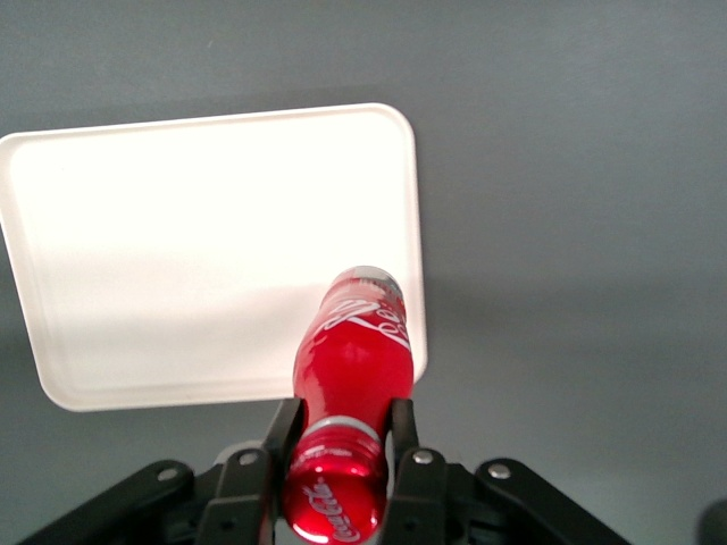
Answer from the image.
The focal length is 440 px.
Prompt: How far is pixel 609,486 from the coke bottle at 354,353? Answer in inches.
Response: Roughly 17.4 inches.

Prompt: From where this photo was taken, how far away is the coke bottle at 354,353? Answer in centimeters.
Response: Roughly 16.6 centimeters.

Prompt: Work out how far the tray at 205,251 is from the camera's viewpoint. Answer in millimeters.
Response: Roughly 407 millimeters.

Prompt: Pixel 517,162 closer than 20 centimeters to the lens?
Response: No.

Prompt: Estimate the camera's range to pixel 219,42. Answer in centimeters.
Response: Roughly 37.3 centimeters.

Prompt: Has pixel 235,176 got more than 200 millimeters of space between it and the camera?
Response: Yes.

